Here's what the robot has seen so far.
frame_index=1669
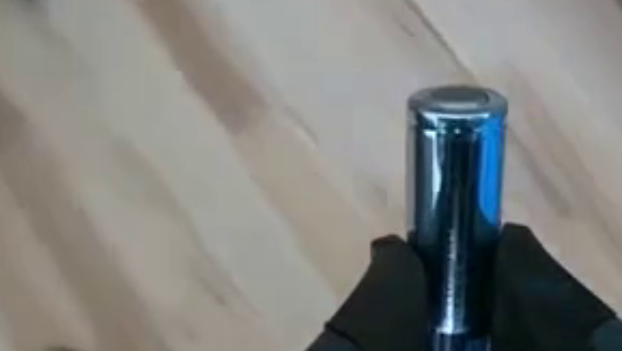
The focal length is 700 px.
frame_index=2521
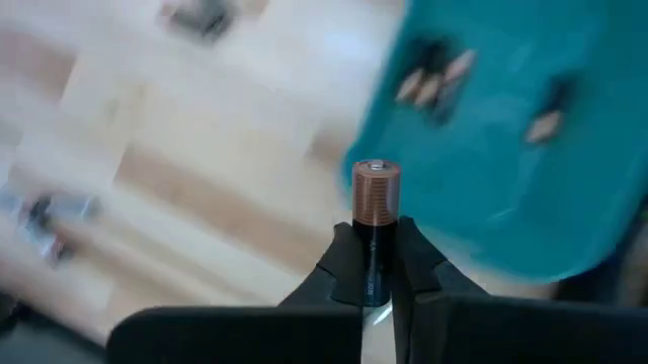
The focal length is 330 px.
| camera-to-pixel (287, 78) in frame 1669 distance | 16 inches |
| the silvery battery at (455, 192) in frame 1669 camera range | 4 inches |
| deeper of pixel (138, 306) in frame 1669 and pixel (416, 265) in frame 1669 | pixel (138, 306) in frame 1669 |
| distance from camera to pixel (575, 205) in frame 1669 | 14 inches |
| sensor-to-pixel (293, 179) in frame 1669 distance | 15 inches |
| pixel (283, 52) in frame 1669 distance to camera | 16 inches |
